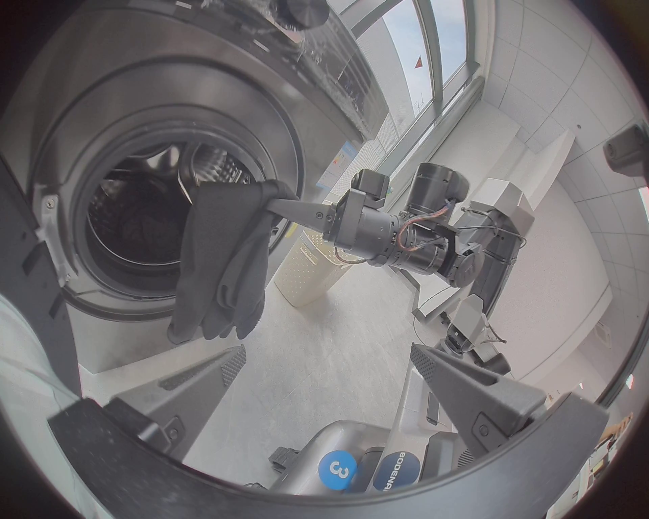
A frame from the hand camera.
(1) Work out how far the garment near column 223, row 256 is from the point at column 459, row 142. I need it in centimetres. Just the number.
Solution: 275.8
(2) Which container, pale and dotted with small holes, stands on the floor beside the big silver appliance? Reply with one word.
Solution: Basket
(3) Which is nearer to the camera, would you say: the point at column 251, row 234 or the point at column 459, row 142?
Solution: point at column 251, row 234
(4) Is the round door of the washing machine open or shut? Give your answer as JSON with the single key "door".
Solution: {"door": "open"}
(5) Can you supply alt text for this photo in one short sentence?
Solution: A robot arm holds a dark grey cloth item in front of a front-loading laundry machine.
(6) The garment near column 223, row 256 — depth, in centimetres? Just the number.
Solution: 17.2
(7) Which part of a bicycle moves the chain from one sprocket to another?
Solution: The derailleur
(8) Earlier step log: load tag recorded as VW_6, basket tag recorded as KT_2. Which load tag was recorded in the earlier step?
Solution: The load tag recorded was VW_6.
